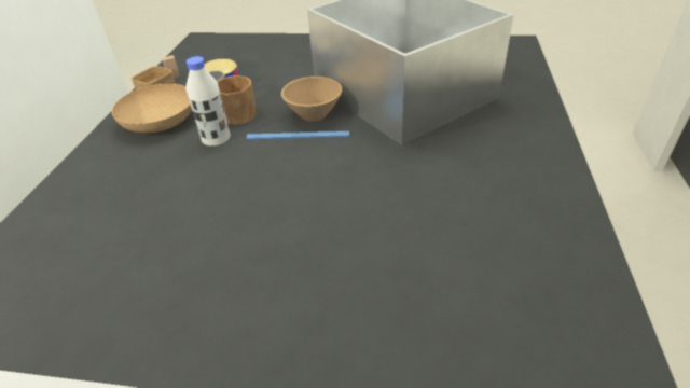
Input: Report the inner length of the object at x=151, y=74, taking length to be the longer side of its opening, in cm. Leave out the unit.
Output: 7.4
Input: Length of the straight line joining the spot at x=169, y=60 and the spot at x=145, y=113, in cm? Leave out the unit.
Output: 18.9
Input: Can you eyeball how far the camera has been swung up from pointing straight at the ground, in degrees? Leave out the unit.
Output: 49
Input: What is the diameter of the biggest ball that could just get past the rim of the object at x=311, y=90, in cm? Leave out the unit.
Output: 11.8
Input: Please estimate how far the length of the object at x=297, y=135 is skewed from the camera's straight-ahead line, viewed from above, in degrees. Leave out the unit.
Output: 86
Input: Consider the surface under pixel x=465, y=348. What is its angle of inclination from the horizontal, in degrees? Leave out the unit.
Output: 0
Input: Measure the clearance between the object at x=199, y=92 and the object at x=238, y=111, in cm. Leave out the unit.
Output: 2.2
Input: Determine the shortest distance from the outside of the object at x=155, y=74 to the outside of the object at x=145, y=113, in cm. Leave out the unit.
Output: 4.5
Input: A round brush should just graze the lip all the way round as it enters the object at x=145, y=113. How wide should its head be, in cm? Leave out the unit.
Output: 16.3
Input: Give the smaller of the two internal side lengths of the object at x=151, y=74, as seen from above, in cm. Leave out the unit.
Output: 6.7
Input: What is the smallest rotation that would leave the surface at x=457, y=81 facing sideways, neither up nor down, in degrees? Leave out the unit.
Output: 0
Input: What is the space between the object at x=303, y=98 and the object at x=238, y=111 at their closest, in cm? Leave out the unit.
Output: 6.3
